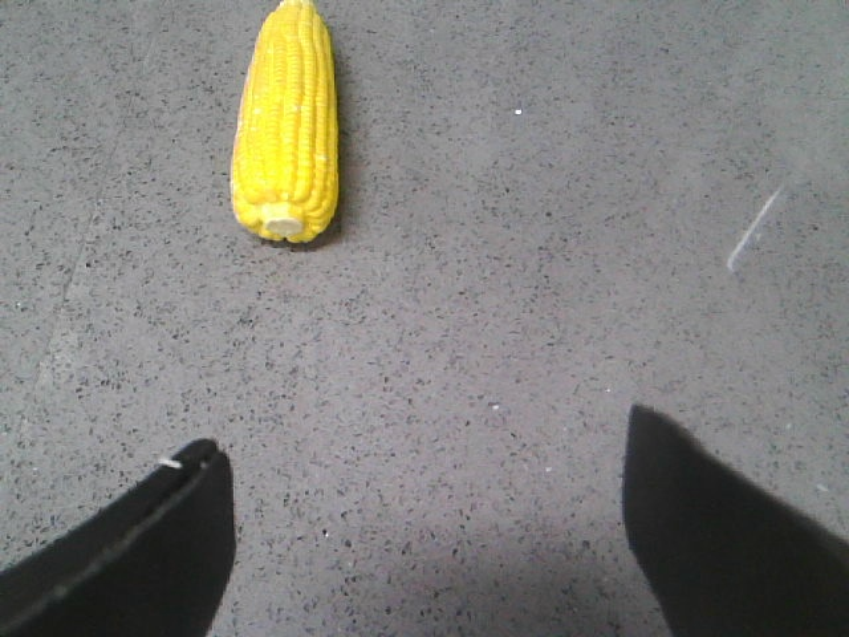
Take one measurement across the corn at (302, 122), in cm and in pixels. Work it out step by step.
Real size ≈ 5.0 cm
Endpoints: (238, 122), (338, 122)
Apparent size = 338 - 238 = 100 px
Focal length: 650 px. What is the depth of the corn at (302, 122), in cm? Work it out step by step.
Distance from the camera = focal length × real size / apparent size = 650 × 5.0 / 100 = 32.5 cm
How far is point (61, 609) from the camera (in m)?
0.07
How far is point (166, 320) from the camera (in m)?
0.30
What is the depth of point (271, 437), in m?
0.28
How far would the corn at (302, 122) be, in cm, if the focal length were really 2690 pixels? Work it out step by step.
Distance from the camera = focal length × real size / apparent size = 2690 × 5.0 / 100 = 134.5 cm
